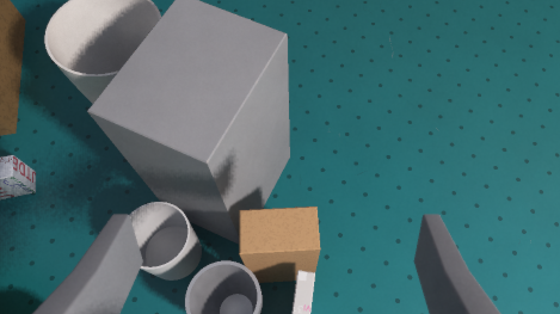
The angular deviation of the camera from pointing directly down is 27 deg.
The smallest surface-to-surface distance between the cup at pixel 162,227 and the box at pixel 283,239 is 4.2 centimeters.
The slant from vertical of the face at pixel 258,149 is 0 deg.
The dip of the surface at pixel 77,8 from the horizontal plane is 88 deg.
